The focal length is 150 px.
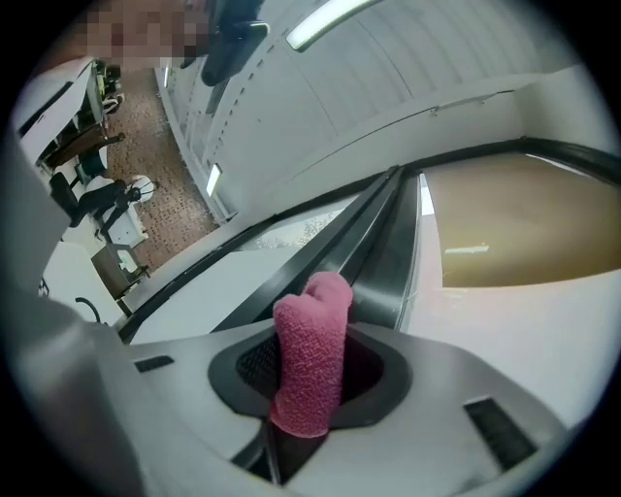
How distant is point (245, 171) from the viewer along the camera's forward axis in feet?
6.851

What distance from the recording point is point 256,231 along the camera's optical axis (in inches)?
69.05

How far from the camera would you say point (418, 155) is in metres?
0.784

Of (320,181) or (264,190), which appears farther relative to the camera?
(264,190)

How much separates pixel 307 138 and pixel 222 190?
2.582 meters

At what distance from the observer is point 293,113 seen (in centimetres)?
115.2

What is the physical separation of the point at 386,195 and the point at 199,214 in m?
3.741

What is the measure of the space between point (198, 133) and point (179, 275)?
2.661 m

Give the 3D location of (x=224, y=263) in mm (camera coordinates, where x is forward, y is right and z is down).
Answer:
(1075, -700, 166)

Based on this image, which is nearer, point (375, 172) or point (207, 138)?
point (375, 172)

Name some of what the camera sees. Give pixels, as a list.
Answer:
- cloth [312,349]

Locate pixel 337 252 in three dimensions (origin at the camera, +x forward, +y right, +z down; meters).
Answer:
(0.220, 0.040, 0.015)

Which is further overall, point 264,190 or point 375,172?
point 264,190

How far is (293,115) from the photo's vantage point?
3.826ft

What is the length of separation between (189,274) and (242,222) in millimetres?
1473

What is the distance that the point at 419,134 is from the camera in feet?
2.322

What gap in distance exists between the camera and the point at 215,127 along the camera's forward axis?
69.19 inches

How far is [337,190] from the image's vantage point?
4.090ft
